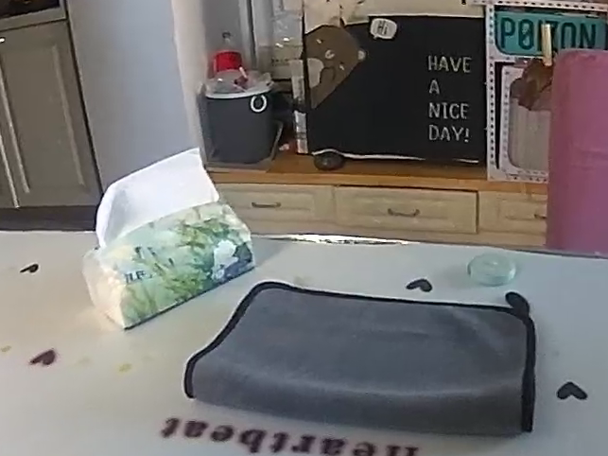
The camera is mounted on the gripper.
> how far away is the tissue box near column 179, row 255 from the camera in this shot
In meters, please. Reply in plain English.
Measured from the camera, the tissue box near column 179, row 255 is 0.734 m away.
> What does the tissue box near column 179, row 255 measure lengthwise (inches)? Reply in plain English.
Based on the photo, the length of the tissue box near column 179, row 255 is estimated at 7.4 in.
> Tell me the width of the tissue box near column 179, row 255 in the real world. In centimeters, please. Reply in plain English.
The estimated width of the tissue box near column 179, row 255 is 9.4 cm.
